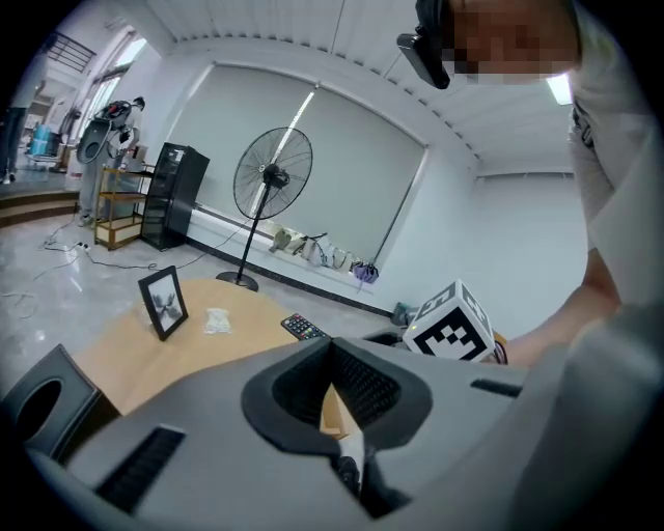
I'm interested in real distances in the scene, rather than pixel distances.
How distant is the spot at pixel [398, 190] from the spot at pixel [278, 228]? 170.7 cm.
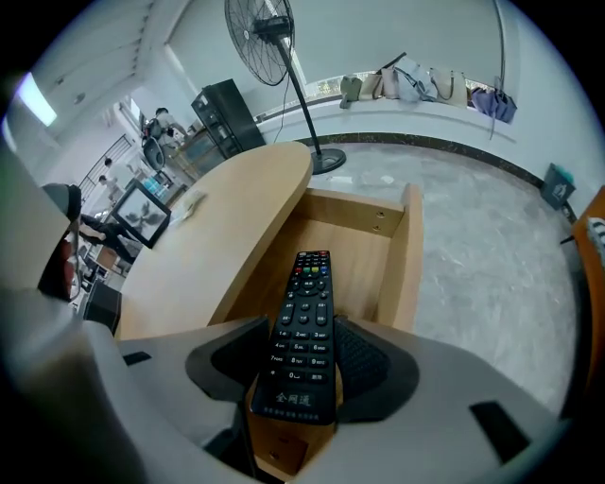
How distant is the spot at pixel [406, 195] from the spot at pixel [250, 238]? 20.2 cm.
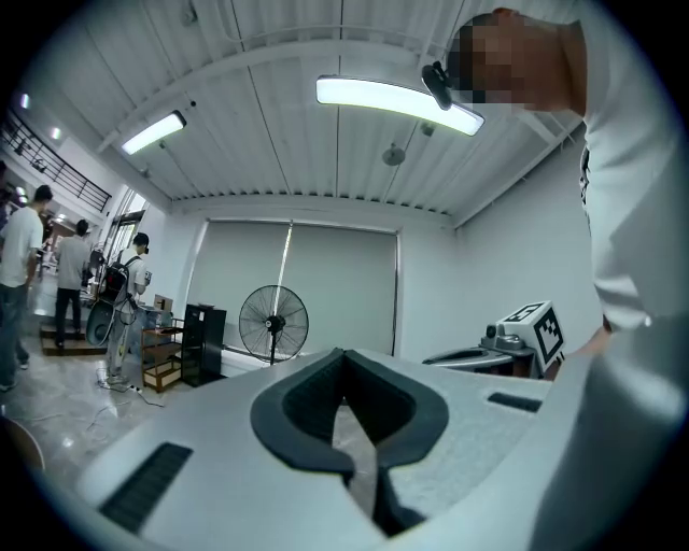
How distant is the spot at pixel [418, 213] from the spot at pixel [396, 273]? 102.7 cm.
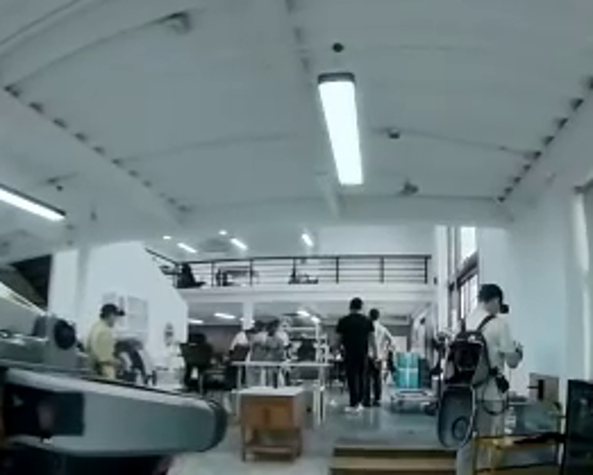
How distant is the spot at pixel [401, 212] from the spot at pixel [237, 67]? 230.6 cm.
